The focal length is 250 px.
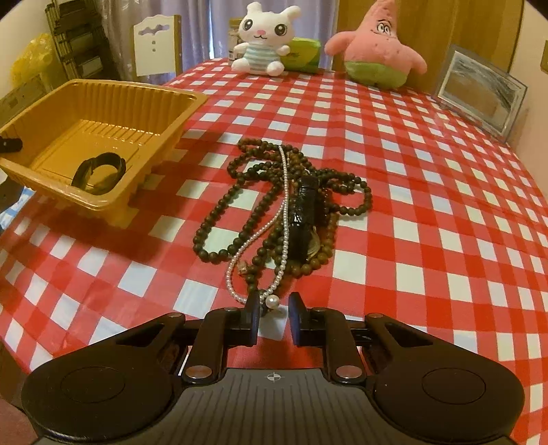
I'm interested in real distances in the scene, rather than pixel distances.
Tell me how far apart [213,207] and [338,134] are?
8.44 inches

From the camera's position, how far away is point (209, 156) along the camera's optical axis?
297mm

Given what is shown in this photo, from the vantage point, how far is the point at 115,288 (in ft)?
0.592

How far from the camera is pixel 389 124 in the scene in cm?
37.7

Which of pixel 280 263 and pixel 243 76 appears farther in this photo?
pixel 243 76

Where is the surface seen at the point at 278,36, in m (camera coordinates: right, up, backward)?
(0.012, 0.425, -0.422)

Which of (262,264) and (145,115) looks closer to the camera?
(262,264)

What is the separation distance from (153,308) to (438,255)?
0.253 meters

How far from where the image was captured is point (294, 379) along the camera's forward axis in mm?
54

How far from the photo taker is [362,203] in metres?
0.249

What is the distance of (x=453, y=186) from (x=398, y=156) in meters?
0.090

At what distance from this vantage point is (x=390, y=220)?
234mm

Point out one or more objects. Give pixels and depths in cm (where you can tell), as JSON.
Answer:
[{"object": "white pearl necklace", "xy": [285, 241]}, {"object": "black bangle", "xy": [303, 216]}, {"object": "tray", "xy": [103, 92], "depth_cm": 27.9}, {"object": "white bunny plush", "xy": [262, 38], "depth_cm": 42.7}, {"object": "red checked cloth", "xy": [428, 205], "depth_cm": 25.1}, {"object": "black bracelet", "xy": [99, 173]}]

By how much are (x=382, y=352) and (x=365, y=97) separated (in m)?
0.533

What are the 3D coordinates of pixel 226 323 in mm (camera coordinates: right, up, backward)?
(-16, -30, -85)

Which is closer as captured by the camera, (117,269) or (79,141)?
(117,269)

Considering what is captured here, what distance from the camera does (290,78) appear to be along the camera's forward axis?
0.507 meters

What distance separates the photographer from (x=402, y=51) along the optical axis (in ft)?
1.348
